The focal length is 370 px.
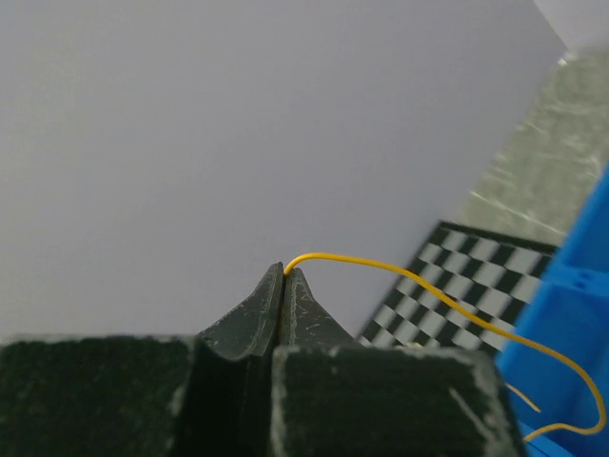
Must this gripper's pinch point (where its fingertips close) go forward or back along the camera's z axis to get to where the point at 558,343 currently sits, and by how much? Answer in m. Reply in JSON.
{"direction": "forward", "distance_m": 0.221}

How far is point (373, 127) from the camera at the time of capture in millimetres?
649

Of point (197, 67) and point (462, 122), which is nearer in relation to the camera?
point (197, 67)

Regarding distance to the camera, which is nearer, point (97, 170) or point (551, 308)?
point (551, 308)

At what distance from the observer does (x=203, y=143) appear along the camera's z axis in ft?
1.859

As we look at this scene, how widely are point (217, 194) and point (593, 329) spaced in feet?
1.665

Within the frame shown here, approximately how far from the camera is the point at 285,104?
0.596m

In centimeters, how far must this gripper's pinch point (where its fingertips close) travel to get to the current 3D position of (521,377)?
32.7

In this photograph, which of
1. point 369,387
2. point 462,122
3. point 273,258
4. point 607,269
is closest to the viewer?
point 369,387

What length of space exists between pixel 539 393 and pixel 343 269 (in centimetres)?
36.1

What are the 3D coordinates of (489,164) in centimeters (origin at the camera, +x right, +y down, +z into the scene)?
(36.9, -13.2, 73.3)

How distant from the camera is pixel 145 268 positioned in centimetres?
57.1

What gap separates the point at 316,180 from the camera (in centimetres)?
63.2

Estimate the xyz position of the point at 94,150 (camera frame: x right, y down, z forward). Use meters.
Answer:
(-0.294, -0.113, 0.521)

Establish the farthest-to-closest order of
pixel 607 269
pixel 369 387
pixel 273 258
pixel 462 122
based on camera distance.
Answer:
pixel 462 122
pixel 273 258
pixel 607 269
pixel 369 387

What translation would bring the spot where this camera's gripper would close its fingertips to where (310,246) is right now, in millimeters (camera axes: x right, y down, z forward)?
(19, 9, 499)

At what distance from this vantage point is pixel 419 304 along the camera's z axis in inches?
24.56

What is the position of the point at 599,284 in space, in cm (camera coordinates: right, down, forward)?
(26.6, 4.8, 32.9)

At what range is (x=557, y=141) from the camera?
628 millimetres

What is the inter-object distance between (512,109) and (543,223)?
11.73 inches

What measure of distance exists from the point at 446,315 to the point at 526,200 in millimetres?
233

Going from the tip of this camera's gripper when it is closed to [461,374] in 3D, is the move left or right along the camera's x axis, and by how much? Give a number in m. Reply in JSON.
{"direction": "right", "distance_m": 0.020}

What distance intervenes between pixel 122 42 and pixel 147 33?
0.037m

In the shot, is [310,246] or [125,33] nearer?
[125,33]

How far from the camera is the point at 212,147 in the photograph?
0.572m

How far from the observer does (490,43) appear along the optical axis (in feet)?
2.278

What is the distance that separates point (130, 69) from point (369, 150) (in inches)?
15.47
